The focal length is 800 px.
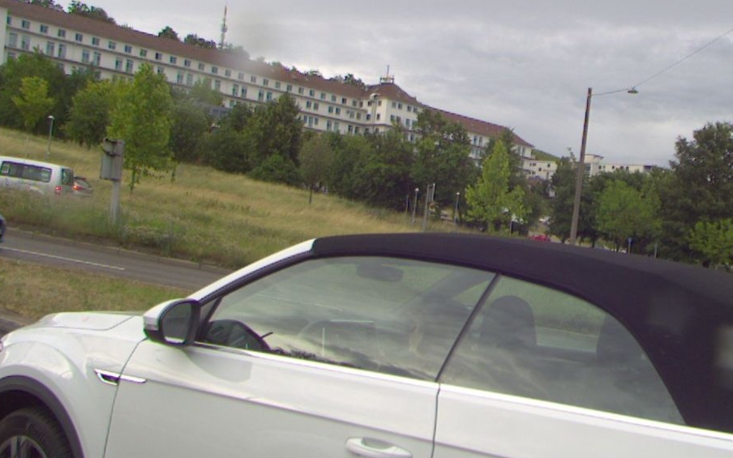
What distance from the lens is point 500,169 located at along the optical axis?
155 ft

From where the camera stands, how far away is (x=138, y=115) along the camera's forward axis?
47656mm

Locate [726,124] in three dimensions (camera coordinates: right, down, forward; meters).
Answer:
(34.91, -9.81, 73.45)

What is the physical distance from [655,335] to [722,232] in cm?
7008

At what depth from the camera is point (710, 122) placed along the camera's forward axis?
244 ft

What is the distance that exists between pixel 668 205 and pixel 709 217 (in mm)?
4075

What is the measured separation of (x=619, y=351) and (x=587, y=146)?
42142mm

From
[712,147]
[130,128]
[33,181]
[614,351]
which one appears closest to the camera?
[614,351]

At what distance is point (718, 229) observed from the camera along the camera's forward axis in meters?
72.4

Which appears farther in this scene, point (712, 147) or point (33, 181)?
point (712, 147)

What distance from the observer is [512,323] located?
2370mm

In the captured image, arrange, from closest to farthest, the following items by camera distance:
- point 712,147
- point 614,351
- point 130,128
point 614,351, point 130,128, point 712,147

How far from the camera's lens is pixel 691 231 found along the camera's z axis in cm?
6724

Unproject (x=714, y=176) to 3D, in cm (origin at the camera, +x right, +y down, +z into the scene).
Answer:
(3288, -485, 7165)

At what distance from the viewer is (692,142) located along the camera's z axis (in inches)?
2993

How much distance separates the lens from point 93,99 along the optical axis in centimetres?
8278

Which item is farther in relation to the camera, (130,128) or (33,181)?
(130,128)

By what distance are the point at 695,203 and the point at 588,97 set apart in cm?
3618

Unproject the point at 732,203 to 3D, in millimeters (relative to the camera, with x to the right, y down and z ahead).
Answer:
(34087, -2267, 70425)

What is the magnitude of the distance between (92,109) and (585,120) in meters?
54.9

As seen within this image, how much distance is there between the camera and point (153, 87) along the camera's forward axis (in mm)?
49047

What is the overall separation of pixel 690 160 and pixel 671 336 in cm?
8027
